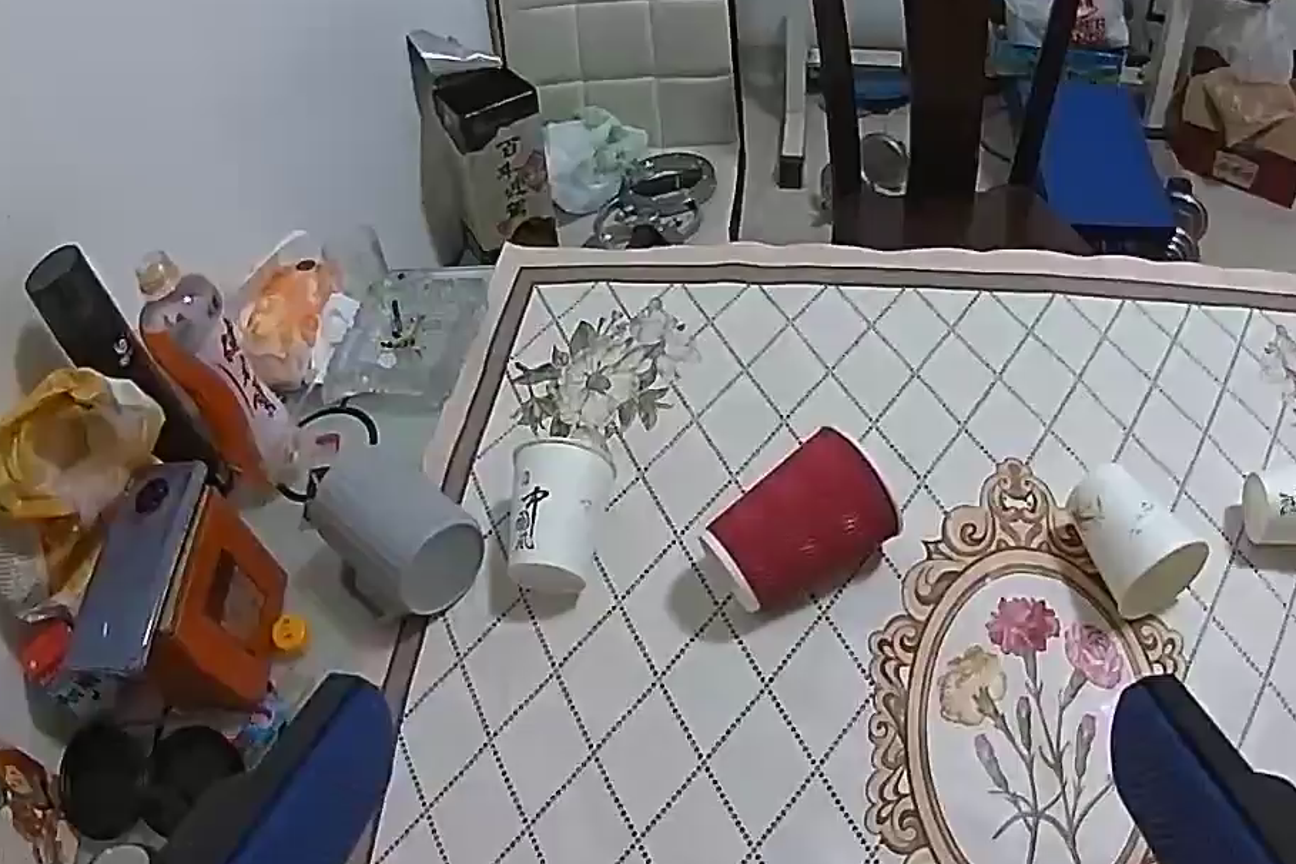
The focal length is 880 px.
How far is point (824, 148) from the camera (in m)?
2.204
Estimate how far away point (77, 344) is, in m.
0.488
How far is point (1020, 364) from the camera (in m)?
0.695
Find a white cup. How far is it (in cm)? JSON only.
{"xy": [1148, 553], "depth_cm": 50.2}
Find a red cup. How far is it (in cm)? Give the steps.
Location: (814, 515)
Edges: (731, 589), (875, 467)
Apparent span = √((875 − 731)² + (589 − 467)²) = 189 px
Physical span ≈ 11.6 cm
Distance from the camera = focal length × physical span / apparent span = 880 × 11.6 / 189 = 54.0 cm
